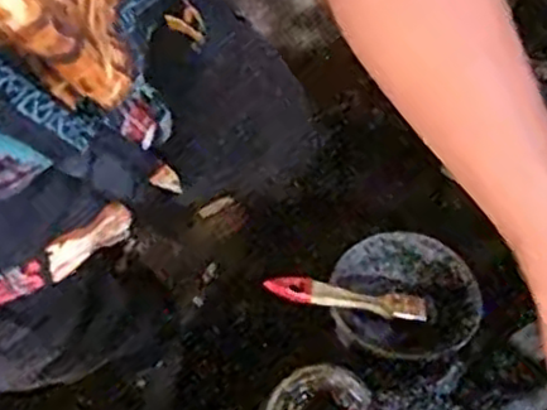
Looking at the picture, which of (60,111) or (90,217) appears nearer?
(60,111)

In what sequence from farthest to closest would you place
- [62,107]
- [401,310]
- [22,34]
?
[401,310]
[62,107]
[22,34]

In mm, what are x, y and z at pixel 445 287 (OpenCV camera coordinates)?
(150, 72, 702)

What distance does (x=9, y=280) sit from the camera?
1.740ft

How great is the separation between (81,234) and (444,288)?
1.079ft

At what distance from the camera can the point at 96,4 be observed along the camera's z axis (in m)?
0.384

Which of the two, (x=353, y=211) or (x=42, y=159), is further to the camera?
(x=353, y=211)

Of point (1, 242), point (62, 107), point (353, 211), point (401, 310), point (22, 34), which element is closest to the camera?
point (22, 34)

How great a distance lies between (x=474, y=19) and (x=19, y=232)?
0.944ft

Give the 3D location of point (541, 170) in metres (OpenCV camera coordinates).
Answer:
(0.130, -0.016, 0.386)

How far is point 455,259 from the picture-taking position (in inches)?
27.62

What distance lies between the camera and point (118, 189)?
50.0 centimetres

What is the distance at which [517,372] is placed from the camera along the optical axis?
64.7 cm

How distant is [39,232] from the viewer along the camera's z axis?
0.501m

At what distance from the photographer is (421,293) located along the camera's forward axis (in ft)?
2.317

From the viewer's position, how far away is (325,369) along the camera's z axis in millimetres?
636

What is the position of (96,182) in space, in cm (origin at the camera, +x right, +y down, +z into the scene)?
(-10.3, -1.4, 48.3)

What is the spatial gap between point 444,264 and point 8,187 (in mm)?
412

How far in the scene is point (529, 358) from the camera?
2.047 feet

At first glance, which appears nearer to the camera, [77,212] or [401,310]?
[77,212]

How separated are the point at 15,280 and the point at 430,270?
1.140 ft

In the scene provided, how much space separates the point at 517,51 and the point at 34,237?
0.303m

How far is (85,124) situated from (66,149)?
0.016 m
